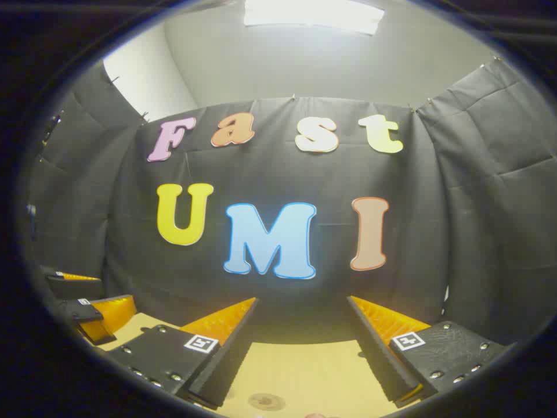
What's the front-to-back distance from the spot at <293, 303> to the spot at <354, 148>, relative to the camera? 9.0cm.
Distance to the spot at <179, 175> exceeds distance to the spot at <328, 244> by how much? 15.2cm.
What's the distance from my viewpoint to the spot at <177, 284>? 63.6cm.
What distance separates the spot at <323, 218> from the camera? 61.5cm.
I'm wondering how far the spot at <323, 218> is from the spot at <379, 179>. 27.2cm.
What's the range from the camera to the spot at <379, 179>? 62.0cm.
